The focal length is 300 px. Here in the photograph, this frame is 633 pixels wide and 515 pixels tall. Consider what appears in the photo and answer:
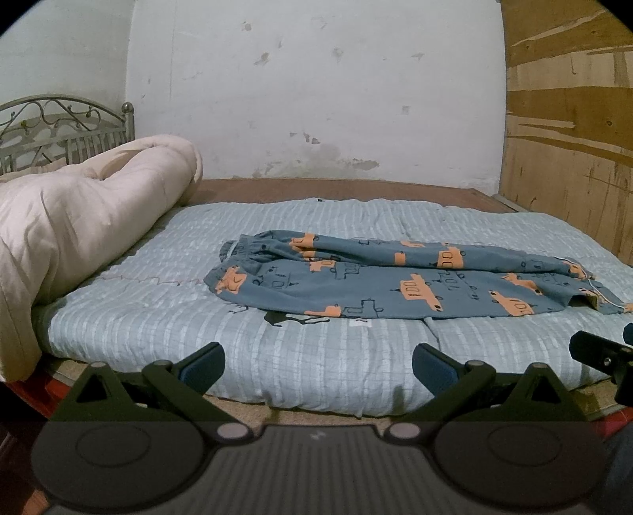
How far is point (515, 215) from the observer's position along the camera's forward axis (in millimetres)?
719

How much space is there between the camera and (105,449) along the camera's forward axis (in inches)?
1.62

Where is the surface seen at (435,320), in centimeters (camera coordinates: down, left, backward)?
(5.1, -12.5, -29.8)

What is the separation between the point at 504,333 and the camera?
0.26m

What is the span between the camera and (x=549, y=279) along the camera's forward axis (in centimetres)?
37.2

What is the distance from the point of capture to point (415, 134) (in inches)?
55.86

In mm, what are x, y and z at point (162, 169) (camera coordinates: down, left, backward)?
(-274, 416, -664)

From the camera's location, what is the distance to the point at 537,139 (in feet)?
3.30

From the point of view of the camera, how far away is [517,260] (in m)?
0.40

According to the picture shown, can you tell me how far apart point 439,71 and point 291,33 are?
2.749 feet

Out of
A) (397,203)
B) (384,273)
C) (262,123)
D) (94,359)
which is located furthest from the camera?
(262,123)

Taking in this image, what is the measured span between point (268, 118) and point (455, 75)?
1.09 meters

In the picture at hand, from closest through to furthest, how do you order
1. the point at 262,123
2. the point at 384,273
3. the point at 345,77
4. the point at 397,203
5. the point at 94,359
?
the point at 94,359, the point at 384,273, the point at 397,203, the point at 345,77, the point at 262,123

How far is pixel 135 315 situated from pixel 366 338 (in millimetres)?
255

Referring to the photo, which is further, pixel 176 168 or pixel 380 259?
pixel 176 168

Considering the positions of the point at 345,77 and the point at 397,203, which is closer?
the point at 397,203

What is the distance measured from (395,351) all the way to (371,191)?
110.4 centimetres

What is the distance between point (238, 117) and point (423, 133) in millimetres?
1036

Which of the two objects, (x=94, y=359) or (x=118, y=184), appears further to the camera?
(x=118, y=184)

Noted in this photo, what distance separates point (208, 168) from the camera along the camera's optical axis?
5.278ft

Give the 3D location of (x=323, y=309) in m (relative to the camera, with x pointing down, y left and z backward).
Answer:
(0.038, -0.004, -0.310)

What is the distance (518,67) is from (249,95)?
4.982 ft

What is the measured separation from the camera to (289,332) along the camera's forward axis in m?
0.27
